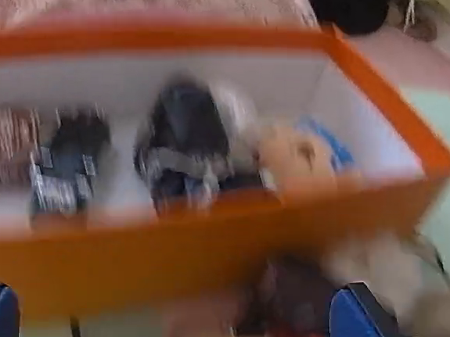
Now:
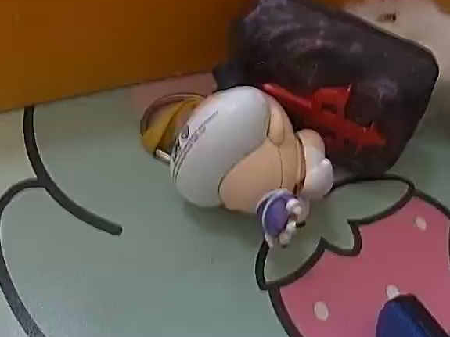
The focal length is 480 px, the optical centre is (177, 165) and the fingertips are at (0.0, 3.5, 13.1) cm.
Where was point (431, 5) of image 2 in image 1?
[394, 241]
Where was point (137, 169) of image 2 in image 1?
out of view
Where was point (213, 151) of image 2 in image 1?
out of view
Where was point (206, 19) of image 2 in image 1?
[220, 265]
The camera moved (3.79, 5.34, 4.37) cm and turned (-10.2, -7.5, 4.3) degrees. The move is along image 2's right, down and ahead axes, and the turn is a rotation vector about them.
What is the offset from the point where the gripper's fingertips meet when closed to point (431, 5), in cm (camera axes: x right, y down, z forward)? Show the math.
Same point in image 1: (394, 241)
Lens distortion: too large to triangulate
Estimated depth ≈ 16.0 cm
Right of the camera ≈ 9.9 cm
Down from the camera ≈ -6.2 cm
Offset = (right, down, depth) − fingertips = (9.9, -6.2, 16.0) − (0.0, 3.5, 13.1) = (9.9, -9.7, 2.9) cm
Between the fingers? no
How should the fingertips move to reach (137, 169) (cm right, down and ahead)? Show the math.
Same point in image 1: out of view, so can't triangulate
Estimated depth ≈ 14.5 cm
Right of the camera = (x − centre x) × depth ÷ focal length = (137 − 177) × 14.5 ÷ 480 = -1.2 cm
Down from the camera = (y − centre y) × depth ÷ focal length = (169 − 165) × 14.5 ÷ 480 = 0.1 cm
Offset = (right, down, depth) − fingertips = (-1.2, 0.1, 14.5) − (0.0, 3.5, 13.1) = (-1.2, -3.4, 1.4) cm
Between the fingers? no
